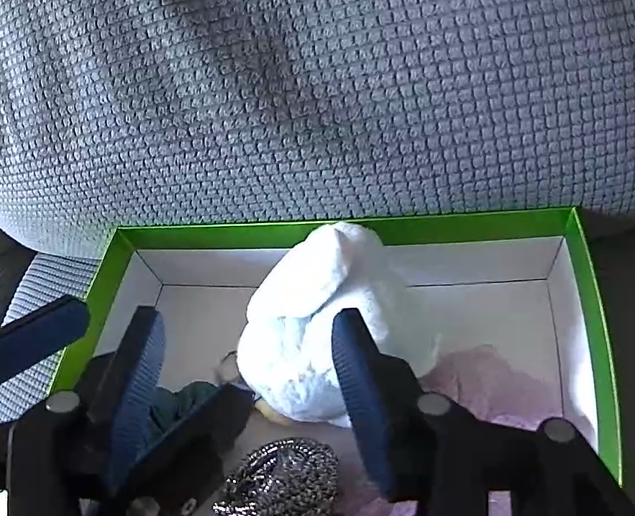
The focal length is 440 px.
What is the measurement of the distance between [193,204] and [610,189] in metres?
0.23

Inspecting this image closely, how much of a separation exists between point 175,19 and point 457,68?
0.13 meters

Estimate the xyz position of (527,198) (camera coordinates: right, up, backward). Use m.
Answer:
(0.110, 0.027, -0.208)

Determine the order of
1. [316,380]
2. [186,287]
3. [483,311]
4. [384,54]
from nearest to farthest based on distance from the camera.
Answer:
[384,54], [316,380], [483,311], [186,287]

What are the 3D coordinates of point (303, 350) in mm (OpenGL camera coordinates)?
(-6, -42, -197)

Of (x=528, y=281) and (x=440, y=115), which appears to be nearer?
(x=440, y=115)

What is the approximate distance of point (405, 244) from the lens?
0.797 ft

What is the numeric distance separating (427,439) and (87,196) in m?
0.24

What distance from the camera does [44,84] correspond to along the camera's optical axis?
19.7 cm

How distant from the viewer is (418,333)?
0.658 ft

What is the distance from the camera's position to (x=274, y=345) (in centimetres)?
20.5

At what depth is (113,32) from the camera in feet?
0.59

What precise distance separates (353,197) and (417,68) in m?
0.07

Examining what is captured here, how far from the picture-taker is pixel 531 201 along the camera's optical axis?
20.8 cm

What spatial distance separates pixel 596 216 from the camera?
214 mm

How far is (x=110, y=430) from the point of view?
0.248ft

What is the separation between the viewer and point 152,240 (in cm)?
26.9

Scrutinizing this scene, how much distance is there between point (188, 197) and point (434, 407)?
0.19m

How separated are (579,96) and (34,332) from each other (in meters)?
0.24

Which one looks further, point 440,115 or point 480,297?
point 480,297

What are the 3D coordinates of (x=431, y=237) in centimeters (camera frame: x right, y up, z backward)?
(6.3, 1.0, -23.5)

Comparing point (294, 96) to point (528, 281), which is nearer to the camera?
point (294, 96)

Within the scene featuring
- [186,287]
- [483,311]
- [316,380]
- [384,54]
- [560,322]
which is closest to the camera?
[384,54]
